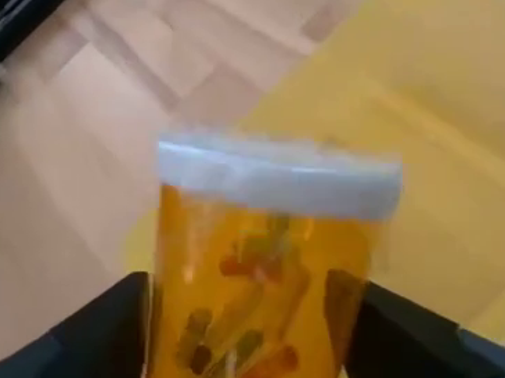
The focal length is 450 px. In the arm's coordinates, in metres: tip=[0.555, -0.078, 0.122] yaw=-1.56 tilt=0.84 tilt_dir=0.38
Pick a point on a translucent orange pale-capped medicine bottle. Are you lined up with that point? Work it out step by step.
Translucent orange pale-capped medicine bottle: pixel (262, 290)
Spot straight below the gripper: (246, 289)
Gap right in the image: about 0.010 m
Gap up in the image: about -0.006 m
Image right, in the arm's axes = (cos(yaw), sin(yaw)) = (cos(-1.56), sin(-1.56)) = (0.011, -1.000)
Image up, in the arm's axes = (-sin(yaw), cos(yaw)) = (1.000, 0.011)
Move = gap right * image right + gap up * image up = 0.010 * (0.011, -1.000) + (-0.006) * (1.000, 0.011) = (-0.006, -0.010) m
Goal = tip + move = (0.555, -0.078) + (-0.006, -0.010) = (0.549, -0.088) m
Length of the move = sqrt((-0.006)^2 + (-0.010)^2) = 0.012 m
Lined up (within 0.02 m)? 0.012 < 0.02, so yes
